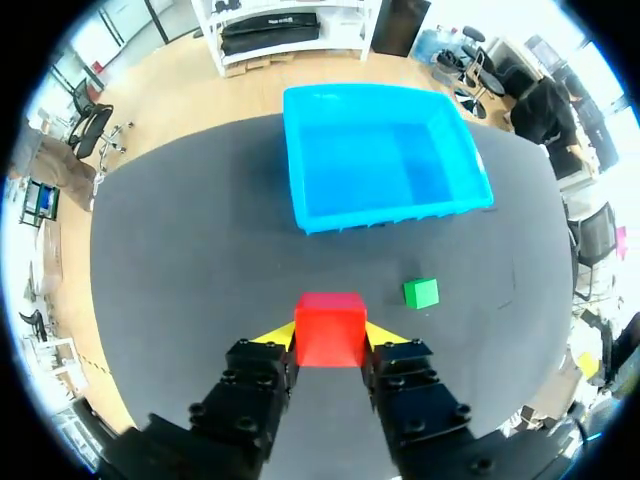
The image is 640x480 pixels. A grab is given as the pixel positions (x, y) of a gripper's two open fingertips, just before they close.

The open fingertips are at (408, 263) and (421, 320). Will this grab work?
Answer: Yes

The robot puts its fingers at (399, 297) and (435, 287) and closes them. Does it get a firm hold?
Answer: Yes

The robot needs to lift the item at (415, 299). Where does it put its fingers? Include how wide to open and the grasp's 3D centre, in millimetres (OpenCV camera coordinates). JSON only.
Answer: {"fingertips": [[412, 265], [423, 317]], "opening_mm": 68, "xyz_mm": [107, 57, 234]}

